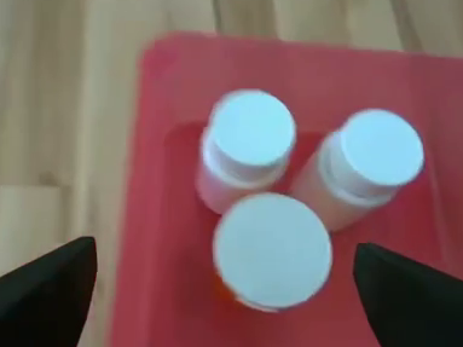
Left of the end effector or right of it, where's the white cap at <272, 252>?

right

To point the jaws dead-on at the white bottle at <366, 161>, how much should they move horizontally and vertically in the tool frame in inches?

2.5 in right, 0.4 in up

